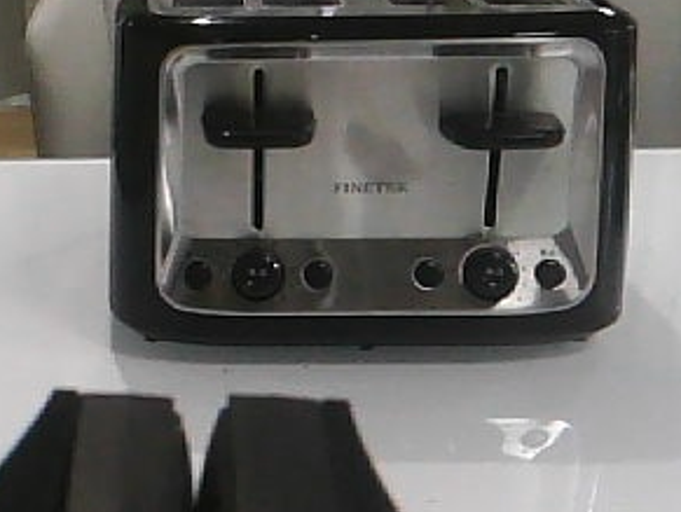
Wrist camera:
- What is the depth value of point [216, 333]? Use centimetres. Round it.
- 58 cm from the camera.
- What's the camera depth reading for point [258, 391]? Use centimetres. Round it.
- About 56 cm from the camera.
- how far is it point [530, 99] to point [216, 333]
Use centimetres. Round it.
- Around 19 cm, point to point.
